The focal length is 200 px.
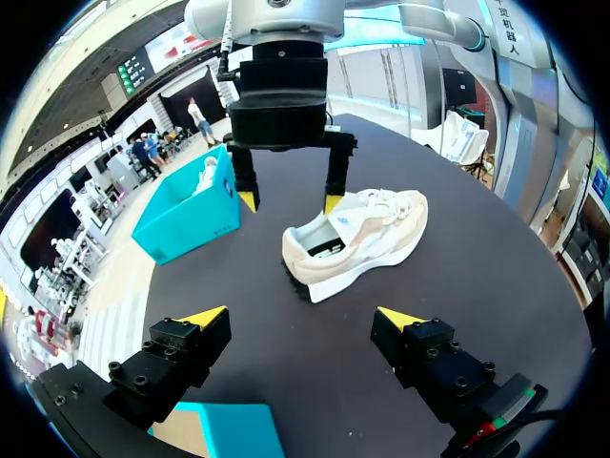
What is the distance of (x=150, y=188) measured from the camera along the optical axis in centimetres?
441.0

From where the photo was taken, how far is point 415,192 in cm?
32.8

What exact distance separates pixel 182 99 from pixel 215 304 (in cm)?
783.8

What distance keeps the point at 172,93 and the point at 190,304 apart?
25.839 ft

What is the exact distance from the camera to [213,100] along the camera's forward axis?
5552mm

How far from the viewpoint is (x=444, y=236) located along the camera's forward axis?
1.053 ft

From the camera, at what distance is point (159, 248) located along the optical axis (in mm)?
462

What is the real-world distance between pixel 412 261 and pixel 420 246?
3.8cm

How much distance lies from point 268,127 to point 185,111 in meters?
7.921

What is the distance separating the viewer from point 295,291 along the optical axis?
0.340m

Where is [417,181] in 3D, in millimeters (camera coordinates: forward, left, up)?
(443, -293, 133)

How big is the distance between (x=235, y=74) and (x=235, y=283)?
1.185 feet

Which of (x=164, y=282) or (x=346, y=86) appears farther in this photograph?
(x=346, y=86)

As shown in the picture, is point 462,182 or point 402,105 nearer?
point 462,182

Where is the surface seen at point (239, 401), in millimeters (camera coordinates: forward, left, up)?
(221, 98, -259)

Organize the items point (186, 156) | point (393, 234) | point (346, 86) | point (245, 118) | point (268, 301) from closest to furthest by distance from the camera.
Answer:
1. point (245, 118)
2. point (393, 234)
3. point (268, 301)
4. point (346, 86)
5. point (186, 156)

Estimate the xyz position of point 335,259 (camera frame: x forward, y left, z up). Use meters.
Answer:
(0.264, -0.044, -0.034)

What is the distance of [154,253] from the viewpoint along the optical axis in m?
0.466

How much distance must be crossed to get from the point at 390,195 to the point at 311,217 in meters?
0.197

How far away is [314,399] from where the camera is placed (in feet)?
0.682

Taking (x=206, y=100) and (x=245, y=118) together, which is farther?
(x=206, y=100)

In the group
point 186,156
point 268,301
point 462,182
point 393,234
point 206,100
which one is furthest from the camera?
point 206,100

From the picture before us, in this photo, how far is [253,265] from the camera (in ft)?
1.334
